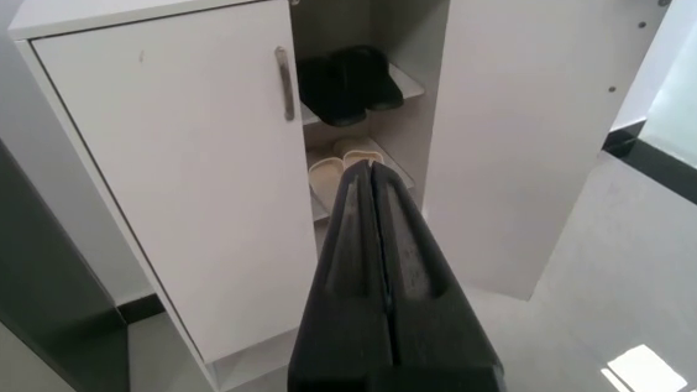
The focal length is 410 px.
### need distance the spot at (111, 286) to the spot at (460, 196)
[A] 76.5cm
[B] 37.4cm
[A] 76.5cm

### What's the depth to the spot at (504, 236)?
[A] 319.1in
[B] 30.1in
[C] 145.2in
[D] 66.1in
[B] 30.1in

